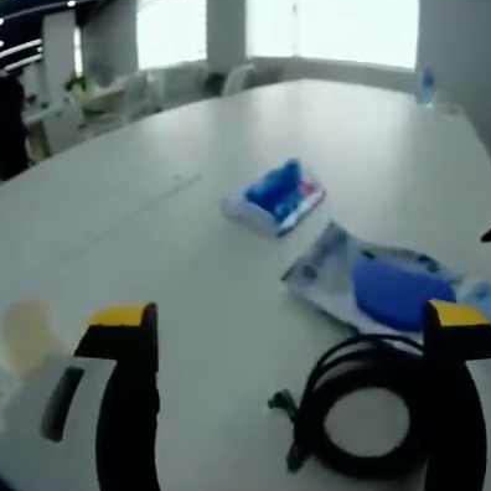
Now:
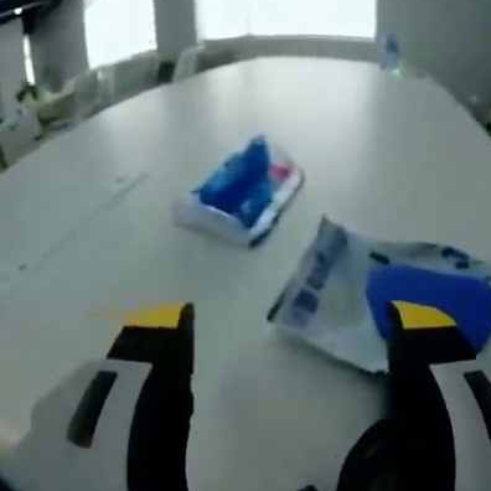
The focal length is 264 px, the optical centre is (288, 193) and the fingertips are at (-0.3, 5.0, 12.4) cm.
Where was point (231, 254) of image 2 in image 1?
[264, 241]
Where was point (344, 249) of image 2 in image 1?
[342, 245]
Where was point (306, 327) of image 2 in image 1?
[307, 289]
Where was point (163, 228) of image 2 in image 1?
[214, 218]
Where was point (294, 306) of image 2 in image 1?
[300, 275]
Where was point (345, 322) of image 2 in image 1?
[335, 291]
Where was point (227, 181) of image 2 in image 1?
[265, 189]
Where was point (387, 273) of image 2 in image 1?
[369, 265]
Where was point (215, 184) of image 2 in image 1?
[256, 189]
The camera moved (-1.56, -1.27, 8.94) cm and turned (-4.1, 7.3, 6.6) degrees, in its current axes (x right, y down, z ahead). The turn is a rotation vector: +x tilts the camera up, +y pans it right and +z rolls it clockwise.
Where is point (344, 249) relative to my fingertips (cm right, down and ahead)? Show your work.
Match in image 1: (342, 245)
Lens distortion: small
With the camera's turn undone = (342, 245) rotated by (4.1, -7.3, -6.6) degrees = (312, 220)
Parallax in x = 312 - 344 = -32 px
Pixels from centre = 312 - 288 = 24 px
Depth = (focal length * move right - pixels from centre * move ahead) / parallax = (264 * (-1.56) - 24 * 8.94) / (-32) = (-411.84 - 214.56) / (-32) = -626.4 / (-32) = 19.6 cm
Right of the camera: about 4.3 cm
Down from the camera: about 4.3 cm
From the fingertips = (right, down, depth) - fingertips = (4.3, 4.3, 19.6) - (-0.3, 5.0, 12.4) = (4.6, -0.7, 7.2) cm
Would the fingertips close on that exact spot? no
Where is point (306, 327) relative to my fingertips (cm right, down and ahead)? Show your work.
Match in image 1: (307, 289)
Lens distortion: too large to triangulate
Estimated depth: about 14.9 cm
Right of the camera: about 1.1 cm
Down from the camera: about 8.4 cm
From the fingertips = (right, down, depth) - fingertips = (1.1, 8.4, 14.9) - (-0.3, 5.0, 12.4) = (1.4, 3.4, 2.5) cm
Would the fingertips close on that exact spot? no
